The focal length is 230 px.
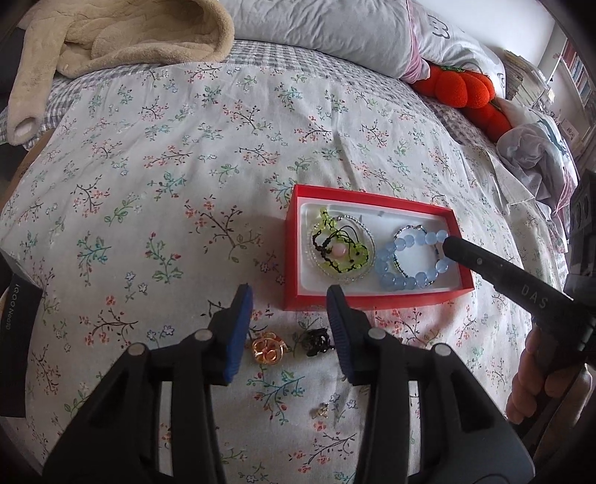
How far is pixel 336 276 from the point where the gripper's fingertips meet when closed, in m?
0.054

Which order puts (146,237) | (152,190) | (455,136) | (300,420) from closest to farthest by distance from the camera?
(300,420) → (146,237) → (152,190) → (455,136)

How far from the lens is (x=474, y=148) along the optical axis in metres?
0.407

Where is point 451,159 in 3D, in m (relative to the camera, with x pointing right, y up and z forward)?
(0.336, 0.153, 0.366)

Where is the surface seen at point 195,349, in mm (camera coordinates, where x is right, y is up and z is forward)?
(-32, -40, 67)

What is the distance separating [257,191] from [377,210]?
0.402 feet

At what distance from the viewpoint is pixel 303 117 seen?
316 mm

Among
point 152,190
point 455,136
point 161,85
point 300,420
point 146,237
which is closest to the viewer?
point 300,420

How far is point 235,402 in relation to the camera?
13.7 centimetres

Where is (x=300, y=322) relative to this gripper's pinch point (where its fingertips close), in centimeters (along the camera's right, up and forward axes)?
(1.0, -3.9, 5.1)

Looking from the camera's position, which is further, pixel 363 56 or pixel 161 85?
pixel 363 56

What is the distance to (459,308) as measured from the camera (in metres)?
0.200

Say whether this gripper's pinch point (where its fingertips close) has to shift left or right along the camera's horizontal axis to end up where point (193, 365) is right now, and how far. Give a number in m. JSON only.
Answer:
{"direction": "left", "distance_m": 0.030}

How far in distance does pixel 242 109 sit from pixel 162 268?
263 mm

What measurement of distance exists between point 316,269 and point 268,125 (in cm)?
24.2

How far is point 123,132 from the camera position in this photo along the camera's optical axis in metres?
0.253

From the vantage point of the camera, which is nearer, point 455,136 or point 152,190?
point 152,190

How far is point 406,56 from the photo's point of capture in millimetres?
424

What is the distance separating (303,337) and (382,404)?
5.38 inches

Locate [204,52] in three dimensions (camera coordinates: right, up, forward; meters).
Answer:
(-0.145, 0.315, 0.285)

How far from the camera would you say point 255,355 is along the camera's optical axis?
0.516 feet

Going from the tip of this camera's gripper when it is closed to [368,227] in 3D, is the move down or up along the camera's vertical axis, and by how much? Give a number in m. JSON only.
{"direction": "up", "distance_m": 0.041}

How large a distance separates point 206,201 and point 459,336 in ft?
1.057

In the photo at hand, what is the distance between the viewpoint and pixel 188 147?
0.254 meters

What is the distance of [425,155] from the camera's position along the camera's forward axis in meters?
0.358

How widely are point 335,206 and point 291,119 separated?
0.197m
